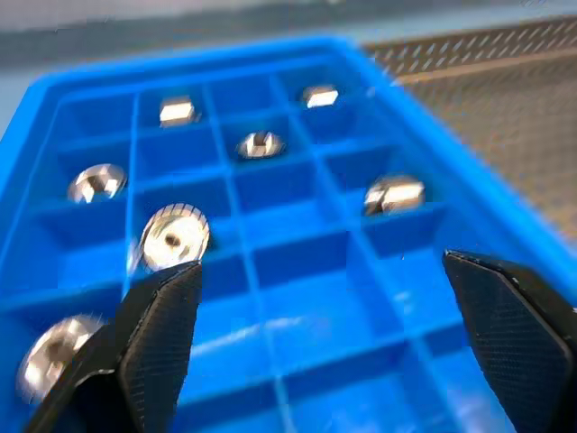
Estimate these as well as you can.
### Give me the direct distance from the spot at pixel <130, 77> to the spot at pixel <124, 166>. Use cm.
6.9 cm.

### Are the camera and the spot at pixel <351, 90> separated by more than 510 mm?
No.

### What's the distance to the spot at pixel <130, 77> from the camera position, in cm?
24.7 cm.

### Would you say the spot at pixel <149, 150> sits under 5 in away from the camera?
No.

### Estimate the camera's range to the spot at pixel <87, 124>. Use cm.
25.1 cm.

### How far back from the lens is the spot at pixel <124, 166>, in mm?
226 mm.

